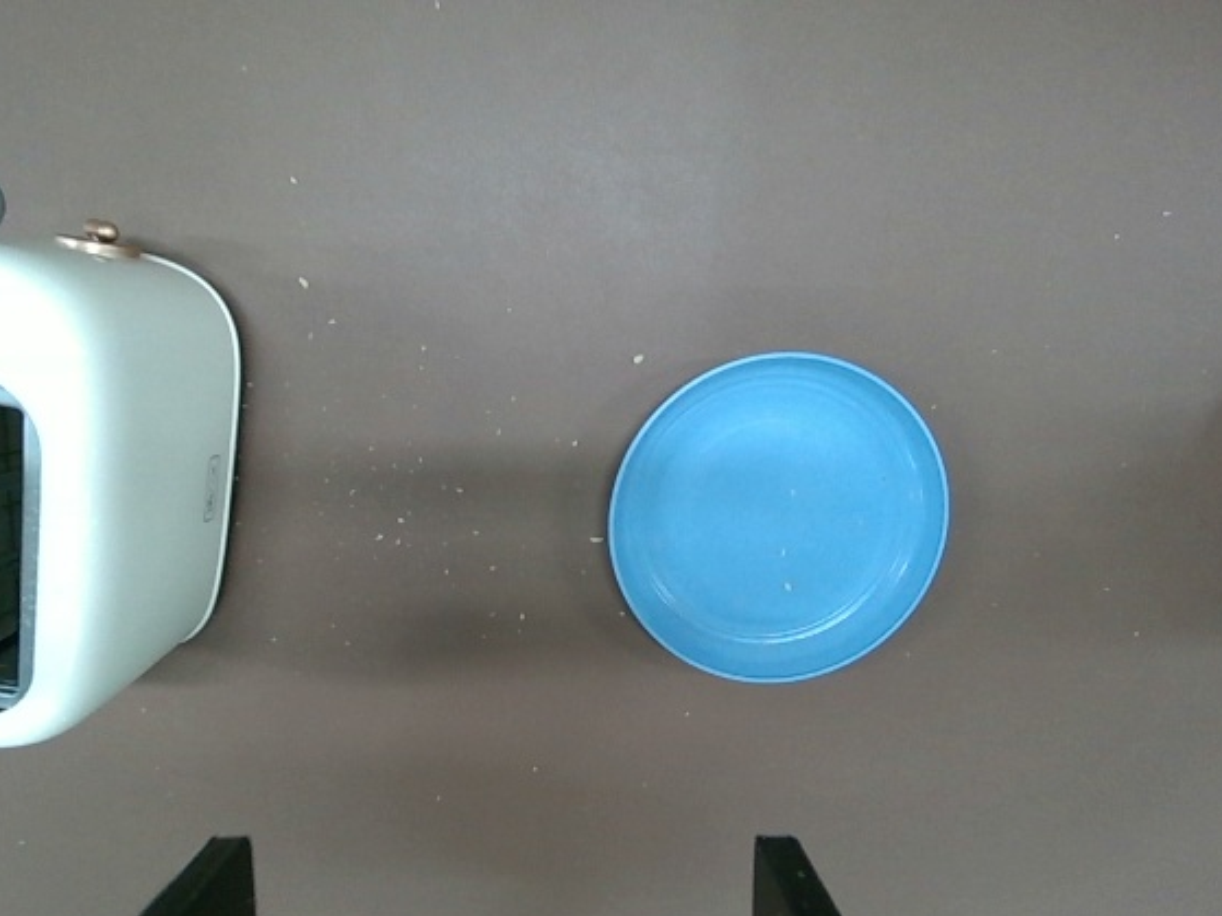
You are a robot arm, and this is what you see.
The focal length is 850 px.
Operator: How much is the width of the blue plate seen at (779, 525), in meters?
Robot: 0.20 m
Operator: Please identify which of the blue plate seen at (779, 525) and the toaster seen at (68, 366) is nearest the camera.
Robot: the toaster
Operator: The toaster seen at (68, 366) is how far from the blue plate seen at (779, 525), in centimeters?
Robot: 38 cm
